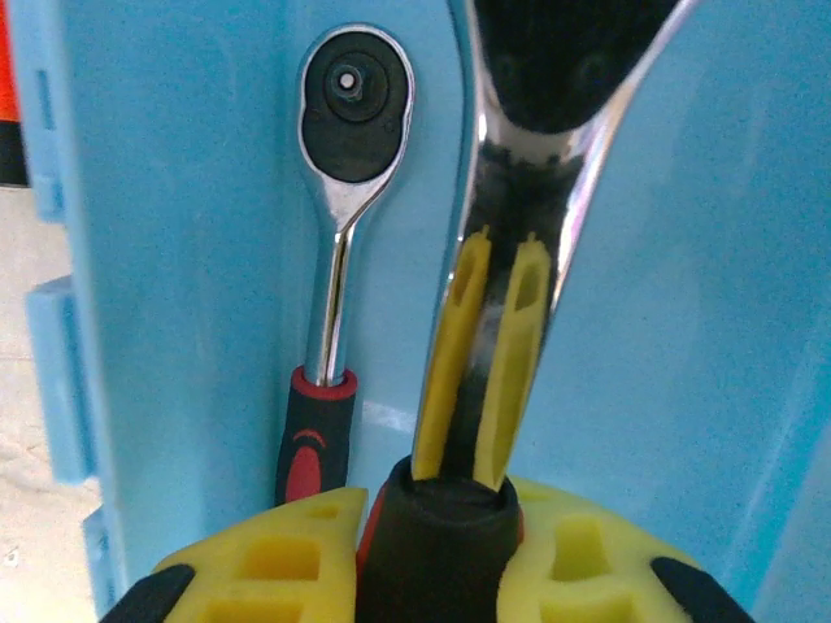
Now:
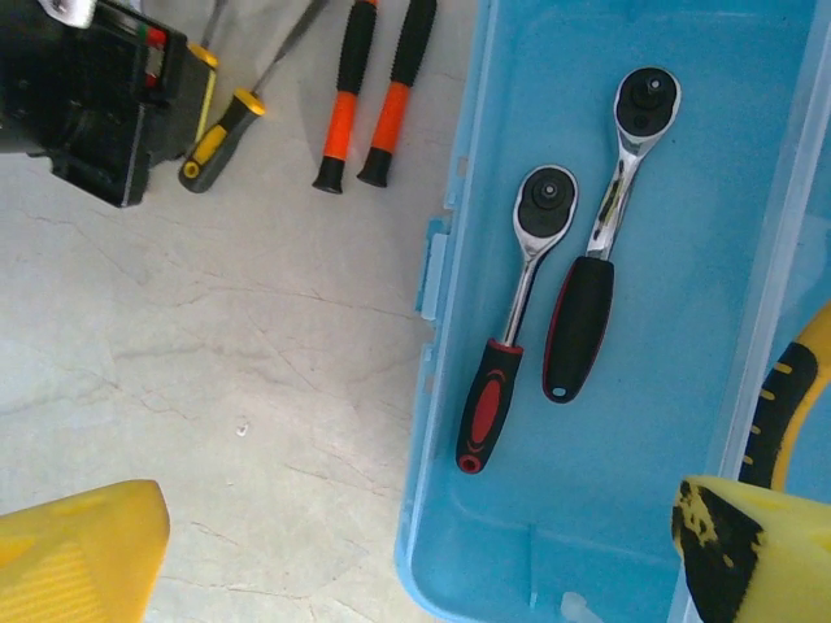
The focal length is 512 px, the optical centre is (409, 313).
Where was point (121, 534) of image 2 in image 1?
on the gripper
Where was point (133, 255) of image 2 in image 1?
out of view
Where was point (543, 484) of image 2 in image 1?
hidden
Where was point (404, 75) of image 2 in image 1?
out of view
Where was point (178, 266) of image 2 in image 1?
out of view
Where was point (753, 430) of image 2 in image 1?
out of view
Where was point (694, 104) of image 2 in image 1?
out of view
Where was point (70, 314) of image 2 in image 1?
out of view
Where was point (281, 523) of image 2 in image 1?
out of view
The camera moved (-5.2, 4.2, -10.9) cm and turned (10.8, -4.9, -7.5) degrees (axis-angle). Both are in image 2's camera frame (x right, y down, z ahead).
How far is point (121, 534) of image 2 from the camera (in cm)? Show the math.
In image 1: it moves with the camera, so can't triangulate
Depth by eye: about 8.1 cm
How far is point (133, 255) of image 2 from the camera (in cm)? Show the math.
In image 1: out of view, so can't triangulate
Depth by eye: about 29.9 cm
